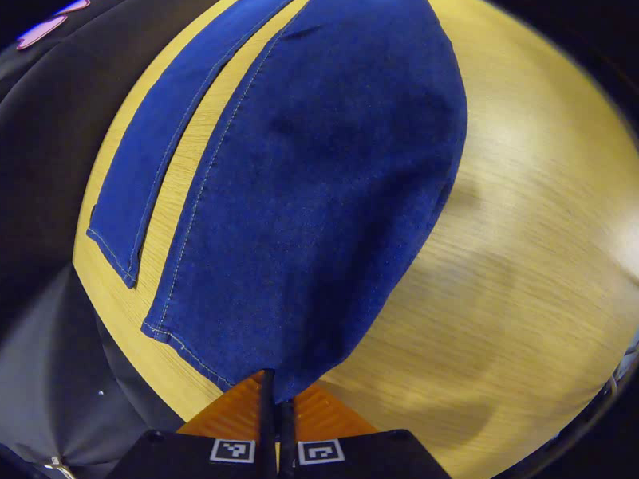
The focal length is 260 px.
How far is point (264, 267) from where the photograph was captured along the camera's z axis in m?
0.142

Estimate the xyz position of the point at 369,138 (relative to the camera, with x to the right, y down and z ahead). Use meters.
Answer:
(0.028, -0.061, 0.124)

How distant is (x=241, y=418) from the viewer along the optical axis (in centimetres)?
7.1

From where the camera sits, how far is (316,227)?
132 millimetres

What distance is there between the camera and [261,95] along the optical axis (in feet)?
0.530

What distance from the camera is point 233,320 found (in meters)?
0.147

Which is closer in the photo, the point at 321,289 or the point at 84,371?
the point at 321,289

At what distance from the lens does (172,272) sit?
6.96 inches

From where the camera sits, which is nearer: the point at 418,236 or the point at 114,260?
the point at 418,236

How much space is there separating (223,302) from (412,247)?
4.70 inches

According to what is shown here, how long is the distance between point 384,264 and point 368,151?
6.5cm

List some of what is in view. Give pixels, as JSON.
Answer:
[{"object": "pale wooden bench", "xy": [529, 286]}]

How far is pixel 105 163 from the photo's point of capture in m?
0.309

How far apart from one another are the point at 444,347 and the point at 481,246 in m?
0.057

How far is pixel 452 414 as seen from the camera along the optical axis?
92 mm

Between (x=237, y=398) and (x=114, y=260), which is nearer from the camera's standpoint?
(x=237, y=398)

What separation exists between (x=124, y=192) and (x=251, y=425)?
310 millimetres

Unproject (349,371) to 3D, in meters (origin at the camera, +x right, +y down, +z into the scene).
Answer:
(0.019, 0.079, 0.120)
